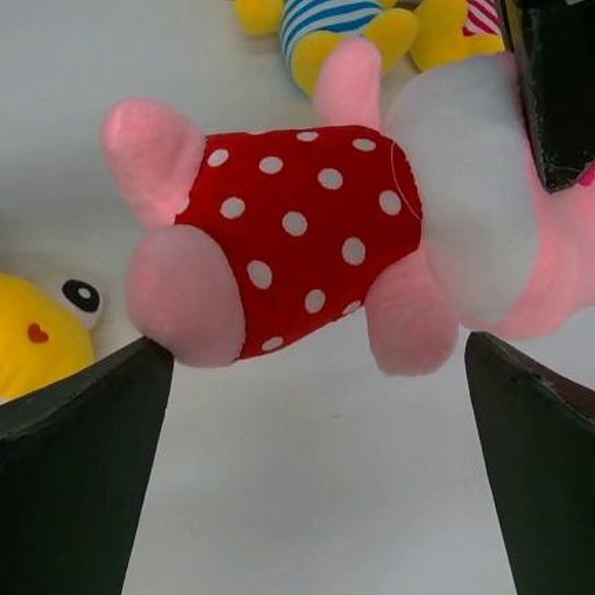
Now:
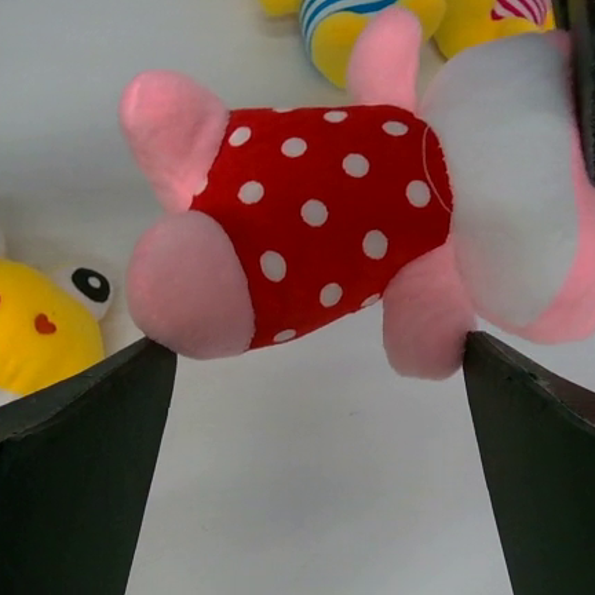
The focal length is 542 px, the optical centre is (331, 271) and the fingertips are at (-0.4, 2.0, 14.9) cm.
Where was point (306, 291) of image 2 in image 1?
[291, 298]
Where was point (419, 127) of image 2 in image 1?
[386, 143]
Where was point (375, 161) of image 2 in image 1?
[348, 175]
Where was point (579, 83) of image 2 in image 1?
[525, 99]
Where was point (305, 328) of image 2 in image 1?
[291, 335]
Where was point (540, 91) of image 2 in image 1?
[492, 107]
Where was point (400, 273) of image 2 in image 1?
[379, 277]
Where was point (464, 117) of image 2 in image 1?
[427, 133]
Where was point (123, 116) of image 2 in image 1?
[106, 140]
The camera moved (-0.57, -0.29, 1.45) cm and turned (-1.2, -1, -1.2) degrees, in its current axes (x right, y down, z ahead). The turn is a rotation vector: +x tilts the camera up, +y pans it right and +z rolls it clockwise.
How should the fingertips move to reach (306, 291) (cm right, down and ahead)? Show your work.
In image 1: (291, 298)
Lens distortion: small
Without the rotation = (291, 298) rotated by (1.2, 1, 1.2) degrees = (300, 286)
Parallax in x = 300 − 306 = -6 px, too small to triangulate
Depth ≈ 14.1 cm
Right of the camera = (x − centre x) × depth / focal length = (306 − 331) × 14.1 / 542 = -0.7 cm
Down from the camera = (y − centre y) × depth / focal length = (291 − 271) × 14.1 / 542 = 0.5 cm
From the fingertips = (right, down, depth) − fingertips = (-0.7, 0.5, 14.1) − (-0.4, 2.0, 14.9) = (-0.3, -1.5, -0.8) cm
If I closed now, would that point be between the fingertips? maybe
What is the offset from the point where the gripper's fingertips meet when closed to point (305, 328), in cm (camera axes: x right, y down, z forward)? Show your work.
In image 1: (291, 335)
Lens distortion: small
Without the rotation = (291, 335) rotated by (1.2, 1, 1.2) degrees = (299, 323)
Parallax in x = 299 − 305 = -6 px, too small to triangulate
Depth ≈ 14.6 cm
Right of the camera = (x − centre x) × depth / focal length = (305 − 331) × 14.6 / 542 = -0.7 cm
Down from the camera = (y − centre y) × depth / focal length = (328 − 271) × 14.6 / 542 = 1.5 cm
From the fingertips = (right, down, depth) − fingertips = (-0.7, 1.5, 14.6) − (-0.4, 2.0, 14.9) = (-0.3, -0.5, -0.3) cm
If I closed now, would that point be between the fingertips? yes
